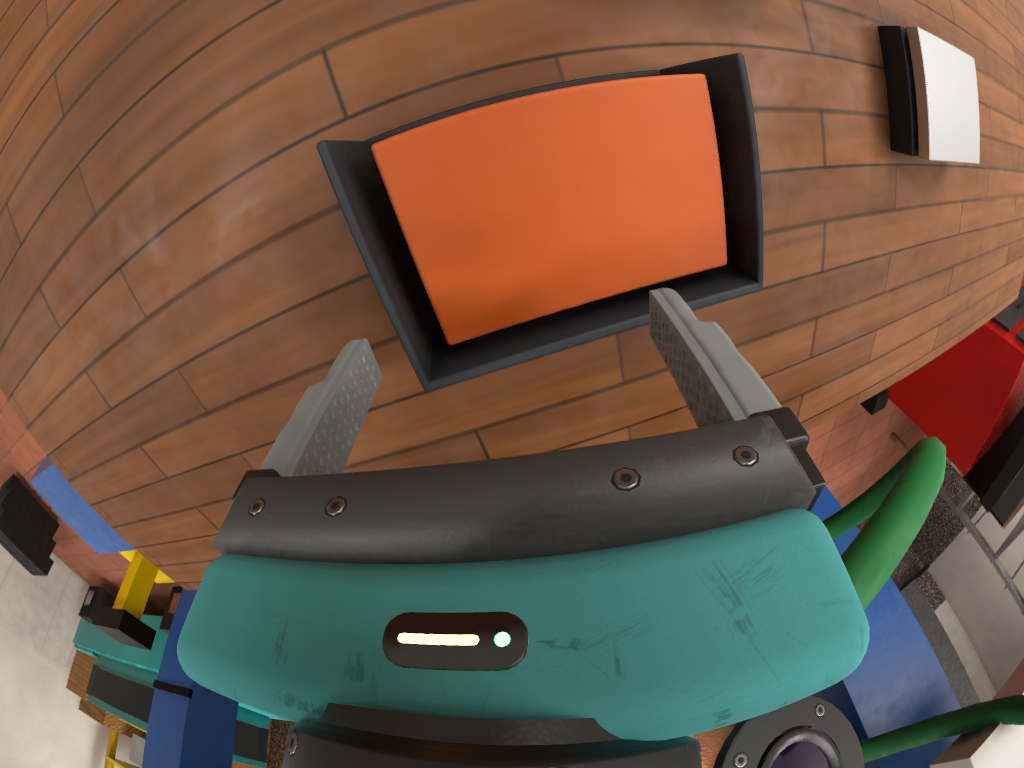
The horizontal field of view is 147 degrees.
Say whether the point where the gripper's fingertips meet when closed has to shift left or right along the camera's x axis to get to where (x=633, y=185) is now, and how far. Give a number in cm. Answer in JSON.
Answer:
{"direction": "right", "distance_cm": 5.8}

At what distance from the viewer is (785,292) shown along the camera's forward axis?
0.956ft

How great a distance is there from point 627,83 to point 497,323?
0.429 feet

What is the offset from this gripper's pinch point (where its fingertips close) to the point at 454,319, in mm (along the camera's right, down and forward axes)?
(-26, -12, 37)

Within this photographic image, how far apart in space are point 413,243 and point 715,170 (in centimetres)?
15.1

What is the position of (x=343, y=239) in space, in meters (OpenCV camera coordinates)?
(-0.107, -0.092, 0.226)

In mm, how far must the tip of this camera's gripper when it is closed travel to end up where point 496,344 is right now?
56

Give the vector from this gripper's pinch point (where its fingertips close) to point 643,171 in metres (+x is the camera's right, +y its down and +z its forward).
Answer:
(0.062, -0.079, 0.007)

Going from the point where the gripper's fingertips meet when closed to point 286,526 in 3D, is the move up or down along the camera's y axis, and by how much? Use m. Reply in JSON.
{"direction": "down", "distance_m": 0.045}

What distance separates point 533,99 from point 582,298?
9.8 centimetres

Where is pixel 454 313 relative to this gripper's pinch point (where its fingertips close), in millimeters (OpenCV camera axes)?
(-26, -15, 36)

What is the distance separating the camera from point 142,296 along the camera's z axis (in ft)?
0.693

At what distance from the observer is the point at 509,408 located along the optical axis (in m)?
0.319

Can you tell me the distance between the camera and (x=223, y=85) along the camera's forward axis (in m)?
0.151

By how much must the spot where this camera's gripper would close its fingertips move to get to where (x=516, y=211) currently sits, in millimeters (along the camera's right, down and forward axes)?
(4, -57, 12)

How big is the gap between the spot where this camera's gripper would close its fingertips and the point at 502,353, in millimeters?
47

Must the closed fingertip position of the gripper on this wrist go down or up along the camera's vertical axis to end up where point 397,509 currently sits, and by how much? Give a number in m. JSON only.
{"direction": "down", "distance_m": 0.040}

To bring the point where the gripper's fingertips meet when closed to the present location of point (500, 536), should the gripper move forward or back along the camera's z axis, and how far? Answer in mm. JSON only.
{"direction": "back", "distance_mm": 96}

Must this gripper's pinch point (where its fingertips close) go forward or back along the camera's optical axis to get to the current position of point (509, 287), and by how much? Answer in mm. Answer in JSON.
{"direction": "forward", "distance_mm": 32}

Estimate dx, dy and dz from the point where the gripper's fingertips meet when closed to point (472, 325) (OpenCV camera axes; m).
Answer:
(-0.017, -0.009, 0.041)
